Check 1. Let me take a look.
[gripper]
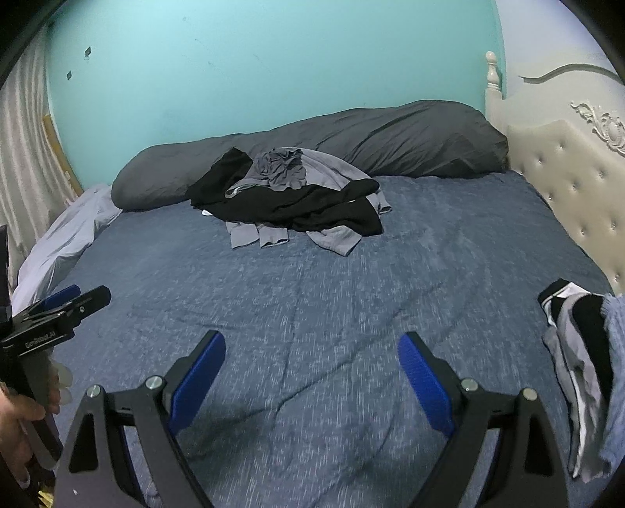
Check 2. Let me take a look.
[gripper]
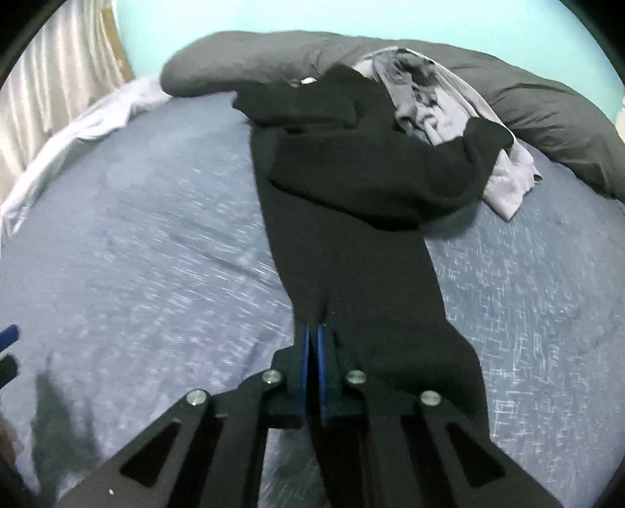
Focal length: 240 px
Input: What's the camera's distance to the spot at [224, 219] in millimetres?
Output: 237 mm, roughly.
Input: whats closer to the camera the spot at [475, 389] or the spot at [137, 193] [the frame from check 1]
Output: The spot at [475, 389], it seems.
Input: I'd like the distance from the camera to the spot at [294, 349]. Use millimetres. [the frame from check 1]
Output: Roughly 383 mm.
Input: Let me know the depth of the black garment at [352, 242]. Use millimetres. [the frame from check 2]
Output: Approximately 197 mm.
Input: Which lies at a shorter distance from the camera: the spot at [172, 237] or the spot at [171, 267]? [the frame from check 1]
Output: That's the spot at [171, 267].
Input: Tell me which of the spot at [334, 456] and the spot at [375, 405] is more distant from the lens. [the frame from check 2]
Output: The spot at [334, 456] is the more distant one.
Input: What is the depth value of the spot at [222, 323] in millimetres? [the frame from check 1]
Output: Maybe 432 mm.
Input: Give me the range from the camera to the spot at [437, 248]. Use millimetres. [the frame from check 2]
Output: That's 207 mm.
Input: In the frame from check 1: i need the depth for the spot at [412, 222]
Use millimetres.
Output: Maybe 584 mm.
